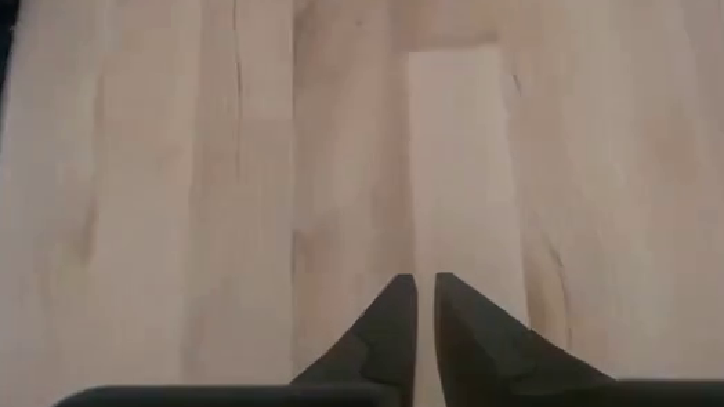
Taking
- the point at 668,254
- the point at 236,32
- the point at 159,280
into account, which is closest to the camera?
the point at 668,254

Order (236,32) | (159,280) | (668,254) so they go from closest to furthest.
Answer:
(668,254), (159,280), (236,32)

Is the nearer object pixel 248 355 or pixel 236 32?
pixel 248 355

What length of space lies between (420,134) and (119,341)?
150 millimetres

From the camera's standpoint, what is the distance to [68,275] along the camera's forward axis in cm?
19.8

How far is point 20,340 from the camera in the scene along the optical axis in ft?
0.640

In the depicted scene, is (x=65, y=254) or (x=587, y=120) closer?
(x=587, y=120)

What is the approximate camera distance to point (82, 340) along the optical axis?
19.0 centimetres

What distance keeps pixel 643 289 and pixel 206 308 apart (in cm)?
16.7

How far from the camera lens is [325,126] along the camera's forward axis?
0.194 metres

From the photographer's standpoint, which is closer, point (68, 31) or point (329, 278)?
point (329, 278)

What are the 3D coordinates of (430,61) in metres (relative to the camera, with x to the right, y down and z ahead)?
(0.029, -0.060, 0.193)

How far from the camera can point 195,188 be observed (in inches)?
7.77

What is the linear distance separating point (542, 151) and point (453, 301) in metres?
0.111

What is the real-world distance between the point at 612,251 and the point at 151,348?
0.604 feet

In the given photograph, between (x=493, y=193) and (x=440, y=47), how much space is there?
0.068 m

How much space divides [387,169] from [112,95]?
13.5 cm

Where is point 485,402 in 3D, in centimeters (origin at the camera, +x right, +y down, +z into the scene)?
(1.9, 3.1, 6.8)

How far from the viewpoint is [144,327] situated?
0.187 metres

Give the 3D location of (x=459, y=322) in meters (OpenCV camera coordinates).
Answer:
(0.018, 0.021, 0.080)

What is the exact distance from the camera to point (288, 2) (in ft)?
0.694

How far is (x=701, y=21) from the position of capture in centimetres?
17.7

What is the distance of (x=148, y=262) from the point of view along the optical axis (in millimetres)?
193
